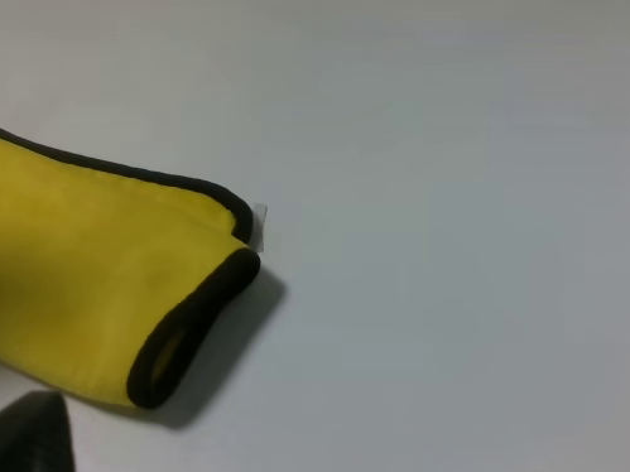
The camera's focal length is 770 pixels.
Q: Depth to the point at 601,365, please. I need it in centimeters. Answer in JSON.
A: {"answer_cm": 42.3}
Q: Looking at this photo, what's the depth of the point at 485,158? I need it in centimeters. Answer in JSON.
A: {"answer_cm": 53.5}
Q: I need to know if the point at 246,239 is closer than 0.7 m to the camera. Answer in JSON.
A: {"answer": true}
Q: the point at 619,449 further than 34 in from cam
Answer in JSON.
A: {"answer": false}
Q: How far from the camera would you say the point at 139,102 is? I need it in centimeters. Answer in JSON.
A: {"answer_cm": 59.3}
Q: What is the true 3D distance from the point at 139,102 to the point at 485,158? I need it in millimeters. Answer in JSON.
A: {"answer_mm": 263}
